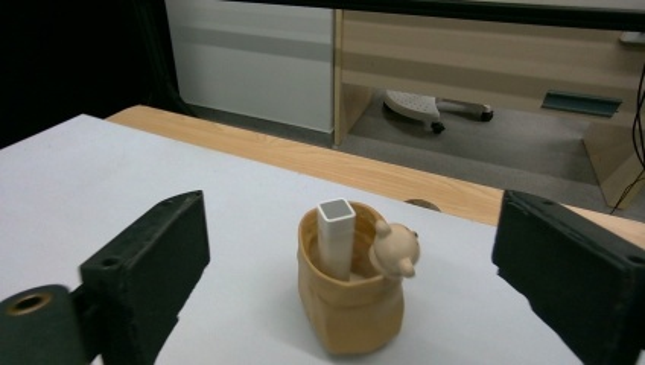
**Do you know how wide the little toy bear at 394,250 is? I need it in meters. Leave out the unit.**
0.027

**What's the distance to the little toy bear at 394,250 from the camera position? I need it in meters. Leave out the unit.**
0.183

